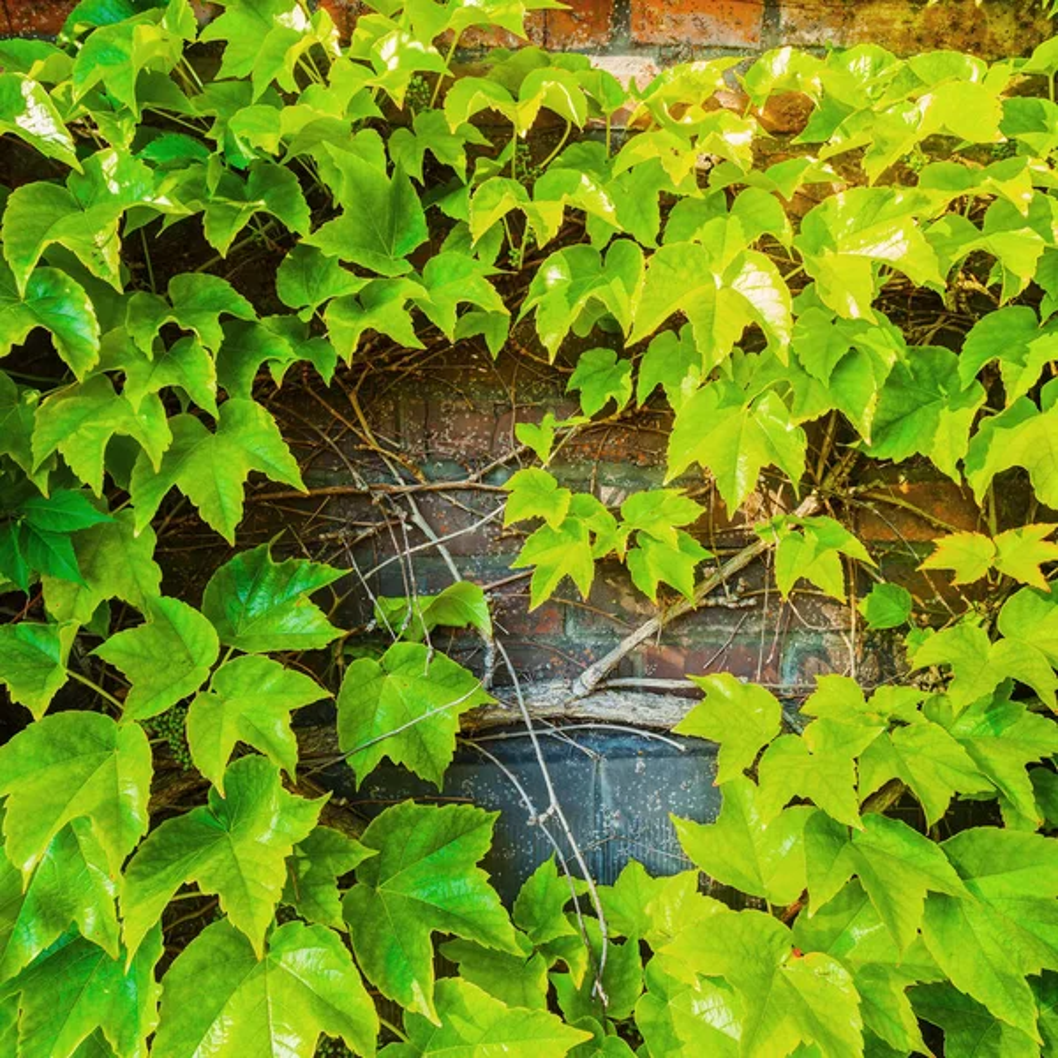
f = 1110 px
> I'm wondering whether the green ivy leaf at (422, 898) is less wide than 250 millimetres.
Yes
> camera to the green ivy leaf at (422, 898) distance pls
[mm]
840
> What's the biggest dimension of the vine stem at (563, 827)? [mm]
312
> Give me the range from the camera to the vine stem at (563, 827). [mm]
951
